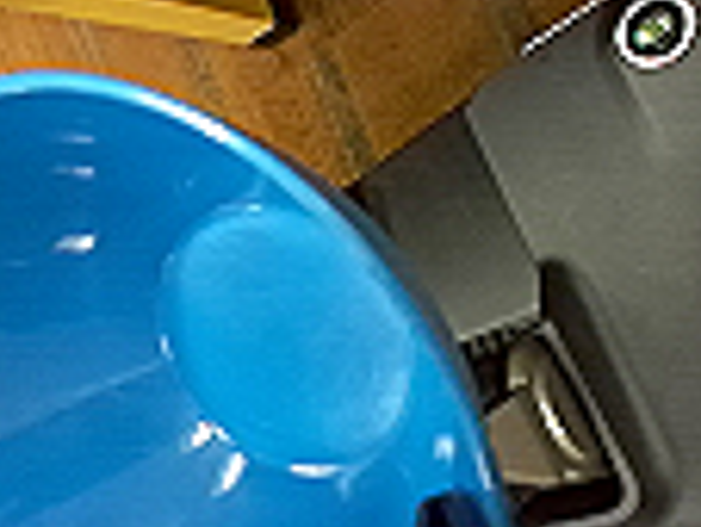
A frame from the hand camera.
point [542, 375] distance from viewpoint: 17.2 in
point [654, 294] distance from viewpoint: 17.5 in
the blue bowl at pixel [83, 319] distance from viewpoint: 7.2 in
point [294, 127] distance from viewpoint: 40.2 in
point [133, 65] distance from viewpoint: 50.4 in
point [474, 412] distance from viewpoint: 4.4 in
